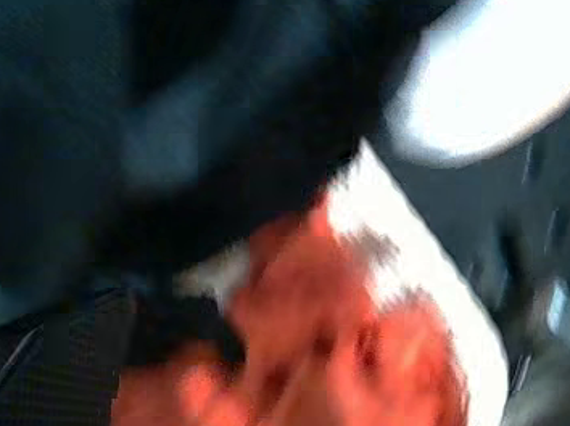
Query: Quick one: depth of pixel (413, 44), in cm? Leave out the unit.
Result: 28.1
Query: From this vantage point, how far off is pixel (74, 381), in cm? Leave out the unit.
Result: 8.7
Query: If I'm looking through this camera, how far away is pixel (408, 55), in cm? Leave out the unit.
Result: 28.3
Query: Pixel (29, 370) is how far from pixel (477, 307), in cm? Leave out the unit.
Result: 23.0
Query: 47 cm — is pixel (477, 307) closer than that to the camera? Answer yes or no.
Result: Yes
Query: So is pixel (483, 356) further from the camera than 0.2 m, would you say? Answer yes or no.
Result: Yes
